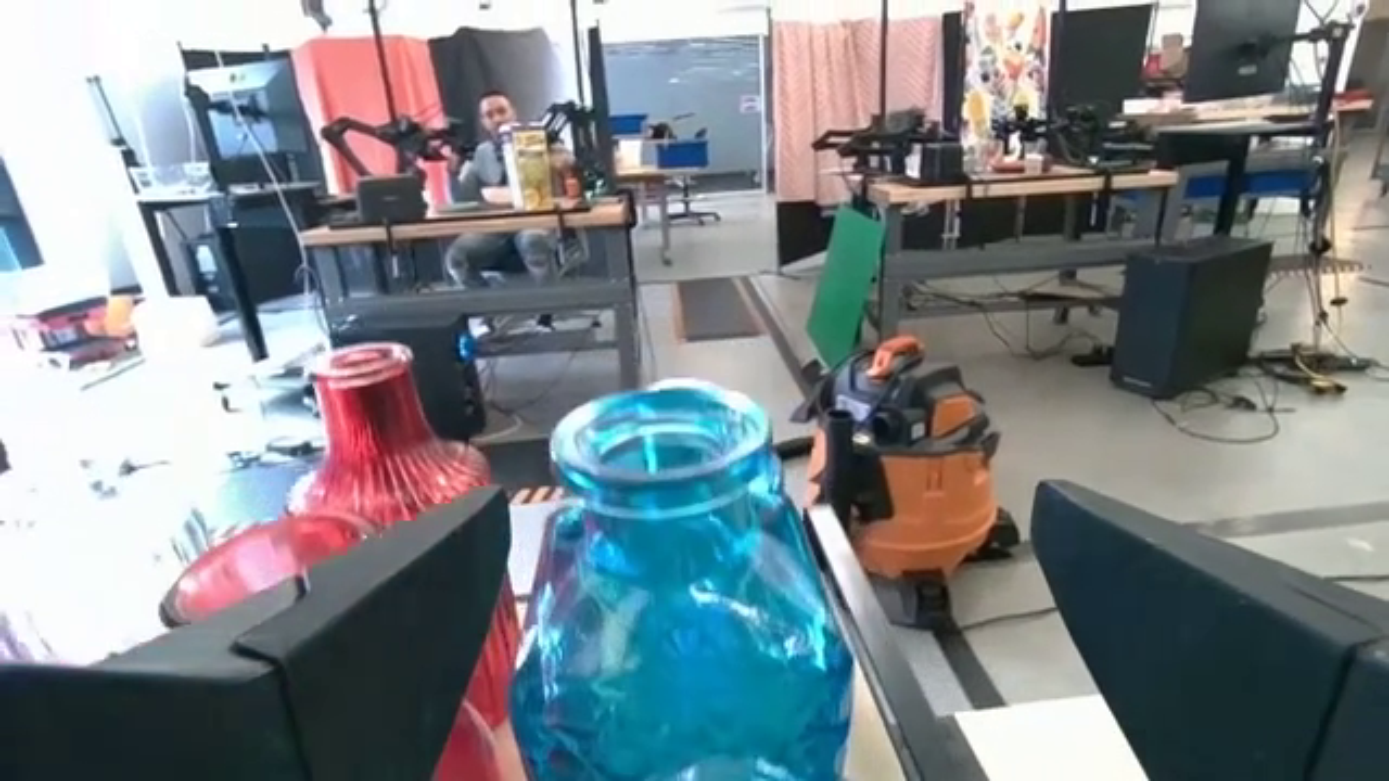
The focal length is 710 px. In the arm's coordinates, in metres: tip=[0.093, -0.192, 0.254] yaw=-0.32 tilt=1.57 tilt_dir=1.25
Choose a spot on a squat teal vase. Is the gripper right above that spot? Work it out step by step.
Squat teal vase: pixel (682, 682)
Where the gripper would land: (788, 700)
Gap right in the picture ≈ -0.018 m
Gap up in the picture ≈ 0.000 m
Picture right, in the arm's axes = (cos(yaw), sin(yaw)) = (cos(-0.32), sin(-0.32)) = (0.949, -0.315)
Picture up, in the arm's axes = (-sin(yaw), cos(yaw)) = (0.315, 0.949)
Move = gap right * picture right + gap up * picture up = -0.018 * (0.949, -0.315) + 0.000 * (0.315, 0.949) = (-0.017, 0.006) m
Target = tip + move = (0.093, -0.192) + (-0.017, 0.006) = (0.076, -0.186) m
Length of the move = sqrt((-0.017)^2 + 0.006^2) = 0.018 m
Lined up (within 0.02 m)? 0.018 < 0.02, so yes
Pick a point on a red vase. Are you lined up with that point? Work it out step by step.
Red vase: pixel (393, 469)
Where the gripper would land: (788, 700)
Gap right in the picture ≈ -0.104 m
Gap up in the picture ≈ 0.086 m
Picture right, in the arm's axes = (cos(yaw), sin(yaw)) = (cos(-0.32), sin(-0.32)) = (0.949, -0.315)
Picture up, in the arm's axes = (-sin(yaw), cos(yaw)) = (0.315, 0.949)
Move = gap right * picture right + gap up * picture up = -0.104 * (0.949, -0.315) + 0.086 * (0.315, 0.949) = (-0.072, 0.114) m
Target = tip + move = (0.093, -0.192) + (-0.072, 0.114) = (0.021, -0.078) m
Length of the move = sqrt((-0.072)^2 + 0.114^2) = 0.135 m
Lined up (within 0.02 m)? 0.135 >= 0.02, so no
